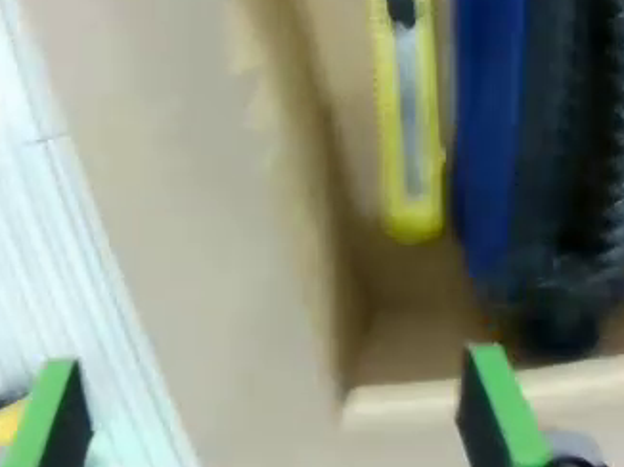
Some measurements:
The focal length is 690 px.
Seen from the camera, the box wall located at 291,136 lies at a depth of 23.7 cm.
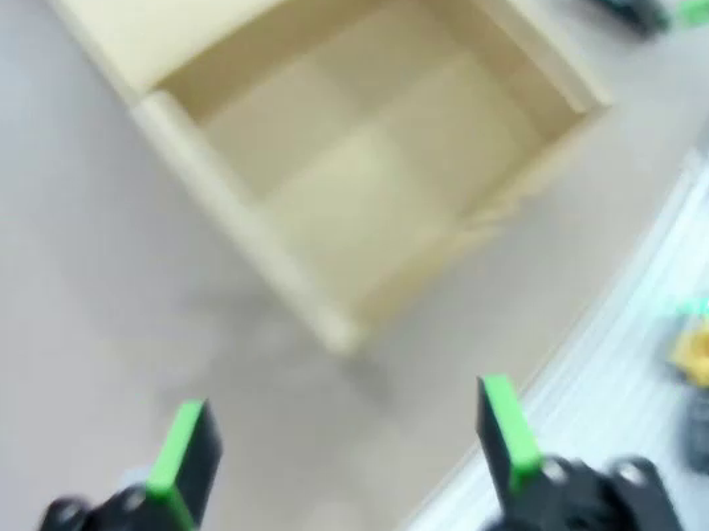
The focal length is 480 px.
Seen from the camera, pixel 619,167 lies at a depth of 42.5 cm.
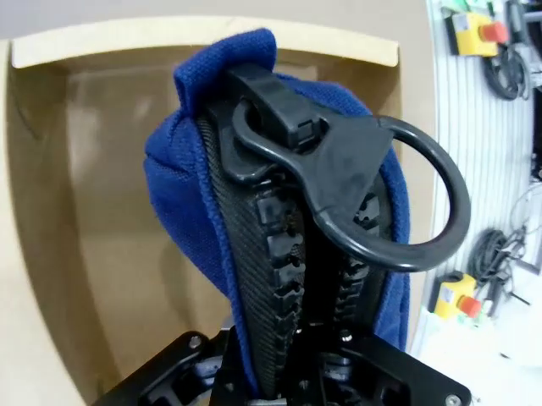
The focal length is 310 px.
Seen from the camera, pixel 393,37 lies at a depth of 23.0 cm.
